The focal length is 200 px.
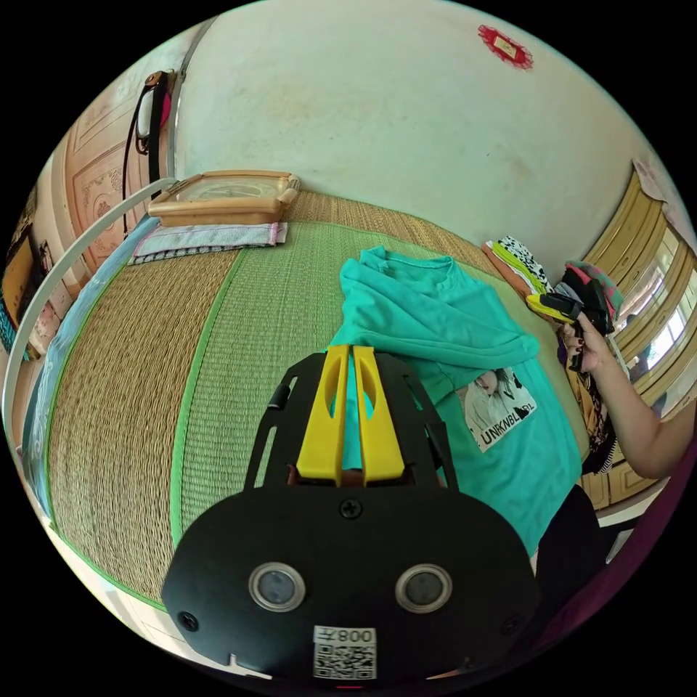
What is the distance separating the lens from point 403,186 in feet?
2.041

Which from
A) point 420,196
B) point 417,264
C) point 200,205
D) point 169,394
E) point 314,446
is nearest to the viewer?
point 314,446

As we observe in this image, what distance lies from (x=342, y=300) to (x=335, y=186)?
59.6 cm

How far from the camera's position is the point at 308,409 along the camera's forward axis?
82 millimetres

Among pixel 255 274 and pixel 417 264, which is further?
pixel 417 264

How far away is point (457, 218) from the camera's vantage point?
733mm

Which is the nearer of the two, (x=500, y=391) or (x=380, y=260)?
(x=500, y=391)

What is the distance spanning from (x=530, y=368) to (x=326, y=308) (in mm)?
513

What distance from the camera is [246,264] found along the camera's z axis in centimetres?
32.4

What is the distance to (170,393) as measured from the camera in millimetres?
183

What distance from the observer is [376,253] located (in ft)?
1.417

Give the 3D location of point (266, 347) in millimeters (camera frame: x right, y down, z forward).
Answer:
(-110, -9, 251)

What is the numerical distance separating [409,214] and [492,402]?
0.788m

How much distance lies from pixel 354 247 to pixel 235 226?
0.921ft

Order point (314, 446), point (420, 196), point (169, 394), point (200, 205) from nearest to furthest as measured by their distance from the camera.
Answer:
point (314, 446)
point (169, 394)
point (200, 205)
point (420, 196)

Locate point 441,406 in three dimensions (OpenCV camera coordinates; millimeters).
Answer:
(130, 75, 270)

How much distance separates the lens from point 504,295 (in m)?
0.607

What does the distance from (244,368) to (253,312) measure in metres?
0.092

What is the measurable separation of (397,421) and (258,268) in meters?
0.360

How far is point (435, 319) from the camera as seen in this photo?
377 mm

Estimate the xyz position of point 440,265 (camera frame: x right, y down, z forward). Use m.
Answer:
(0.254, -0.252, 0.515)

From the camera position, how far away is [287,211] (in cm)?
48.2

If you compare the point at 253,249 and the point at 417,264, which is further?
the point at 417,264
